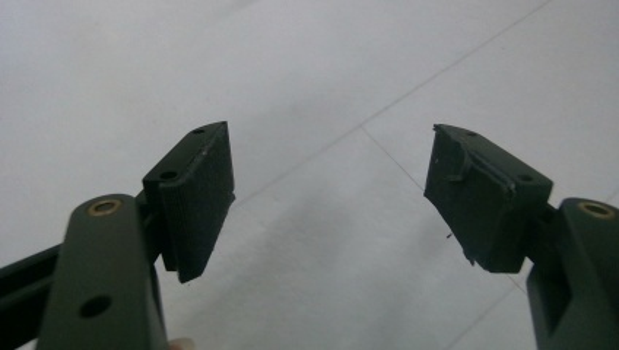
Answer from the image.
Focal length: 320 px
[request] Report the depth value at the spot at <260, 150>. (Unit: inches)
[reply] 6.0 in
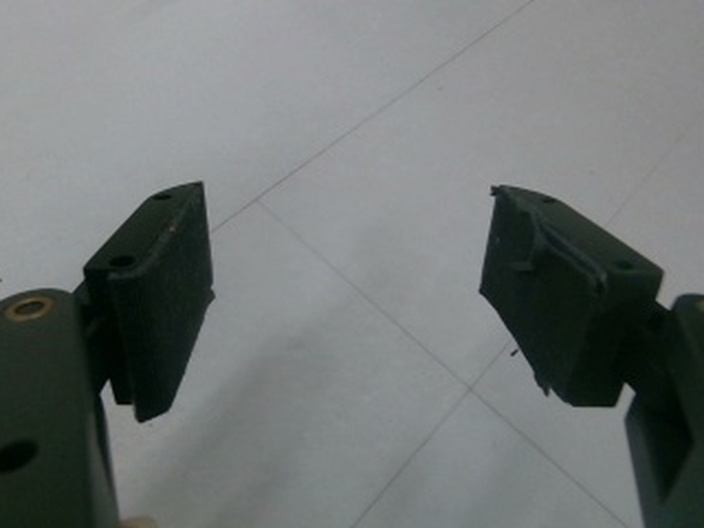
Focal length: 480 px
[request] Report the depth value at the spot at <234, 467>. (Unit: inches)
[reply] 4.7 in
